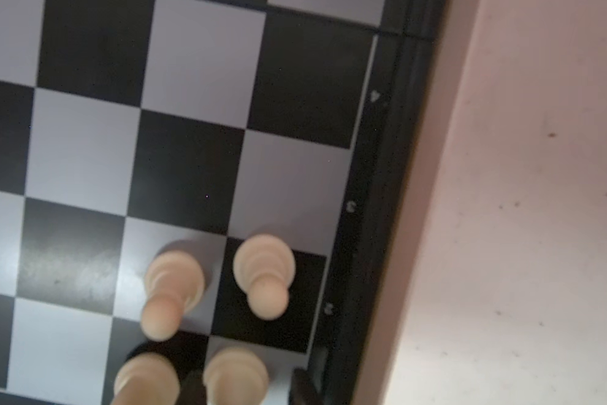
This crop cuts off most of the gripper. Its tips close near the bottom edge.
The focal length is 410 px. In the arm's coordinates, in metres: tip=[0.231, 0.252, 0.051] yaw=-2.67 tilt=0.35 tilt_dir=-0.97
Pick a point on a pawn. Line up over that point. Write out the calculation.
Pawn: pixel (266, 283)
Going straight down, the gripper lands at: (241, 358)
Gap right in the image ≈ 0.006 m
Gap up in the image ≈ 0.025 m
Image right, in the arm's axes = (cos(yaw), sin(yaw)) = (cos(-2.67), sin(-2.67)) = (-0.891, -0.454)
Image up, in the arm's axes = (-sin(yaw), cos(yaw)) = (0.454, -0.891)
Move = gap right × image right + gap up × image up = 0.006 × (-0.891, -0.454) + 0.025 × (0.454, -0.891) = (0.006, -0.025) m
New position = tip + move = (0.231, 0.252) + (0.006, -0.025) = (0.237, 0.227) m
Length of the move = √(0.006² + (-0.025)²) = 0.026 m
Lined up already (within 0.02 m)? 0.026 ≥ 0.02, so no
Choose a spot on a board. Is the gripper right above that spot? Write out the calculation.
Board: pixel (45, 15)
Going straight down, the gripper lands at: (241, 358)
Gap right in the image ≈ -0.049 m
Gap up in the image ≈ 0.082 m
Image right, in the arm's axes = (cos(yaw), sin(yaw)) = (cos(-2.67), sin(-2.67)) = (-0.891, -0.454)
Image up, in the arm's axes = (-sin(yaw), cos(yaw)) = (0.454, -0.891)
Move = gap right × image right + gap up × image up = -0.049 × (-0.891, -0.454) + 0.082 × (0.454, -0.891) = (0.081, -0.051) m
New position = tip + move = (0.231, 0.252) + (0.081, -0.051) = (0.312, 0.201) m
Length of the move = √(0.081² + (-0.051)²) = 0.096 m
Lined up (within 0.02 m)? 0.096 ≥ 0.02, so no
